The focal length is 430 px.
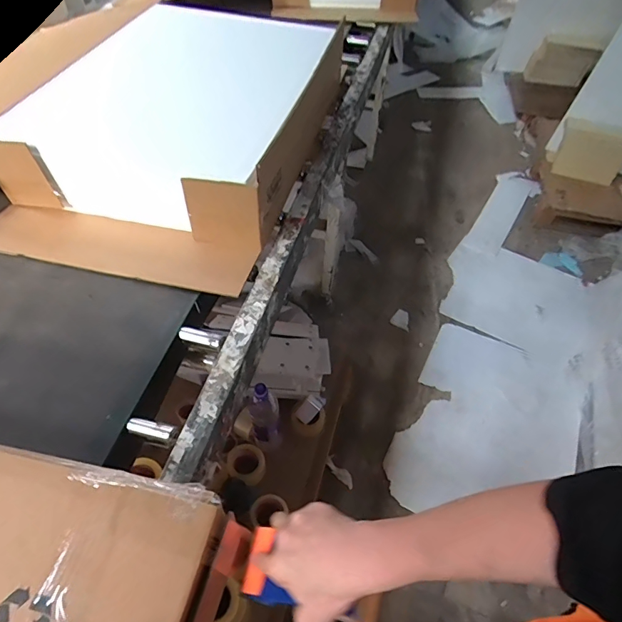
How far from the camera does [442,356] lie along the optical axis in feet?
5.987

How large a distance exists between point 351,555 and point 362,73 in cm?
165.4

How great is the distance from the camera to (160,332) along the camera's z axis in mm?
802

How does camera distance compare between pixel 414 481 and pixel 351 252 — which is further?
pixel 351 252

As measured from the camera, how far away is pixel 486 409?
1495 millimetres

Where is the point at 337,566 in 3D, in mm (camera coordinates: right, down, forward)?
(23, 221, 351)

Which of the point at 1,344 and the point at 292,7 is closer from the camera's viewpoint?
the point at 1,344

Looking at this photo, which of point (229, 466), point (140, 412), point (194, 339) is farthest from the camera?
point (229, 466)

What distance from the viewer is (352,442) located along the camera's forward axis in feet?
4.890

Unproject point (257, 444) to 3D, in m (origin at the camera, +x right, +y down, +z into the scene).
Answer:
(-0.170, 0.427, 1.333)

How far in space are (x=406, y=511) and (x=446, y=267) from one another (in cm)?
128.7

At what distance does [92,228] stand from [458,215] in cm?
213.0

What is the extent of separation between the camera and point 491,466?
140.9 cm

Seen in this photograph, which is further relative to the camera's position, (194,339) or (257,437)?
(257,437)

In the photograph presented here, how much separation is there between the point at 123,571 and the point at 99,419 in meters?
0.334

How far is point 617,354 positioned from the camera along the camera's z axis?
1.525 m

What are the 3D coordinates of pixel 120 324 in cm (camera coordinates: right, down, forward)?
(-35.4, 3.0, 79.9)

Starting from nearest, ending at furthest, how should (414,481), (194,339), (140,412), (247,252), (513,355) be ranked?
1. (140,412)
2. (194,339)
3. (247,252)
4. (414,481)
5. (513,355)

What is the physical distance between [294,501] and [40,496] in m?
0.996

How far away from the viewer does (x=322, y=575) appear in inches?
13.92

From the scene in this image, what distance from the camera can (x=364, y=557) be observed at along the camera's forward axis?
1.133ft

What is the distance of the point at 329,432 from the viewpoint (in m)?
1.392

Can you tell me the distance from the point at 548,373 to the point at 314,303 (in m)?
1.014
